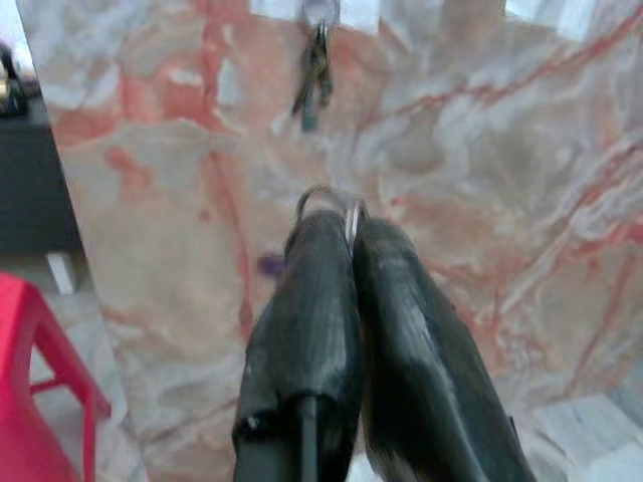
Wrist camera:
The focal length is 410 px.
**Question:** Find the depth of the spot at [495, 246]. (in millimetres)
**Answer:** 500 millimetres

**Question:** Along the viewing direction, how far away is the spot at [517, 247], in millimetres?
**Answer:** 513 millimetres

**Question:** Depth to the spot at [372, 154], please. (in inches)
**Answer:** 15.2 inches

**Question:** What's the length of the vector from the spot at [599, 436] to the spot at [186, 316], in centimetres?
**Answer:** 107.2 centimetres

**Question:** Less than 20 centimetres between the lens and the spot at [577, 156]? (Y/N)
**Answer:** N

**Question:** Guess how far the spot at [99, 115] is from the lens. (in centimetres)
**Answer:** 30.6 centimetres

